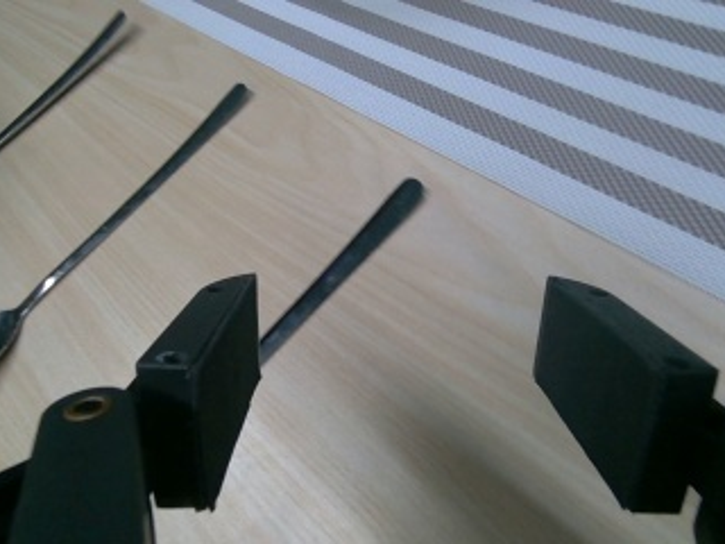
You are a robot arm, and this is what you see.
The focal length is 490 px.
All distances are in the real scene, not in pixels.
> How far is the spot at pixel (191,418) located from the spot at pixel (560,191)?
13.9 cm
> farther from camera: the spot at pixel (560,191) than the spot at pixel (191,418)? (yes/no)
Yes
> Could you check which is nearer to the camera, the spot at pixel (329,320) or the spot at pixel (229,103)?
The spot at pixel (329,320)
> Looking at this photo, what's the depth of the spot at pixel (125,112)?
23.6 cm
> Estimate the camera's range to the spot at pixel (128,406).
6.5 cm
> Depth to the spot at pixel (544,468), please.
13.1 cm
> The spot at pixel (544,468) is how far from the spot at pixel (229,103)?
18.8 cm
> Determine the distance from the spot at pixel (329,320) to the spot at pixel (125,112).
15.8 cm
